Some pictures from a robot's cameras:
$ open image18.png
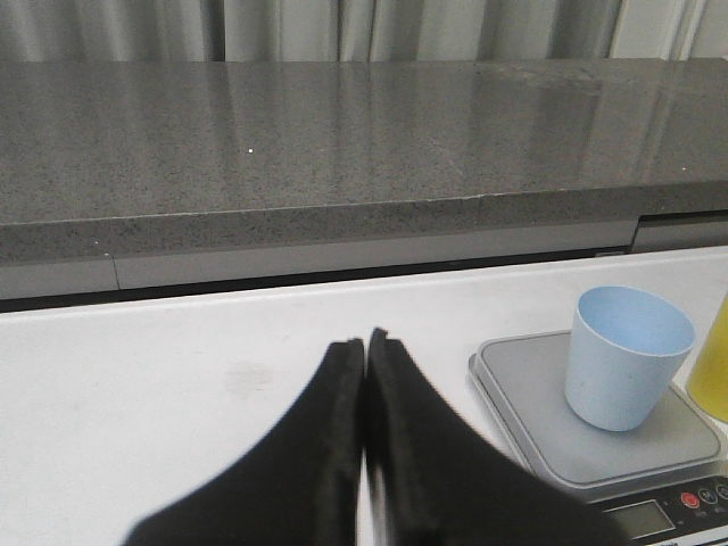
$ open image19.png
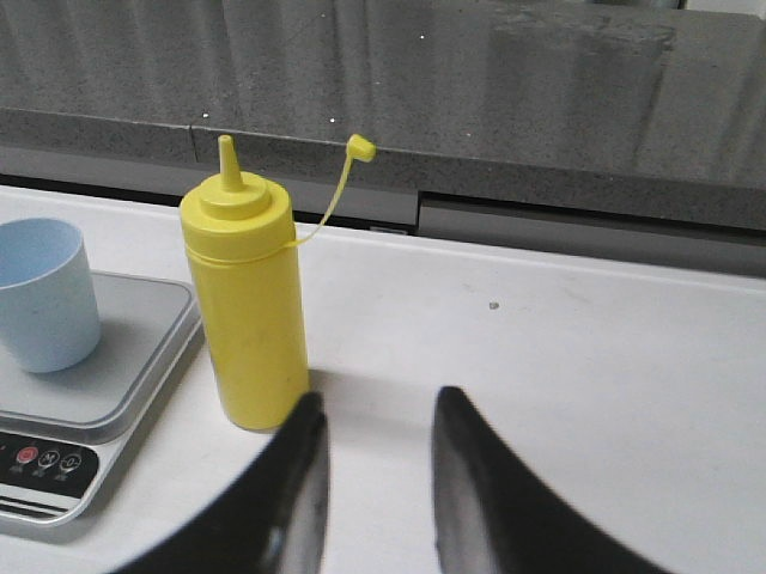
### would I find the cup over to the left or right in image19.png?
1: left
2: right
1

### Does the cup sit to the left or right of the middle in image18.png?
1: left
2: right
2

